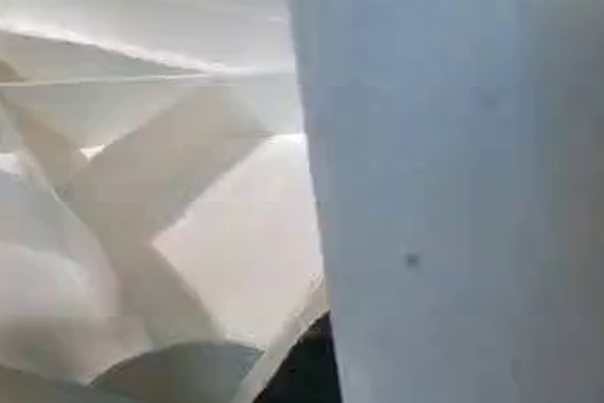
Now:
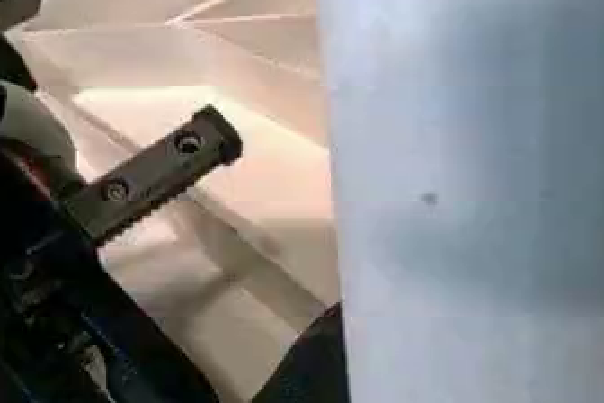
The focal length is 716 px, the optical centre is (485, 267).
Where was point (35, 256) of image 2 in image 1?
out of view
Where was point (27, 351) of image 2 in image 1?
out of view
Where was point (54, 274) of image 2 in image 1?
out of view
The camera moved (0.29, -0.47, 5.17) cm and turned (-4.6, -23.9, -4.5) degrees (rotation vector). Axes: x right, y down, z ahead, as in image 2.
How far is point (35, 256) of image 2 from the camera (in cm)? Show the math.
In image 1: out of view, so can't triangulate
Estimated depth ≈ 16.3 cm
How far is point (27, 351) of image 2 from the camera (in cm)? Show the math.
In image 1: out of view, so can't triangulate
Estimated depth ≈ 16.2 cm
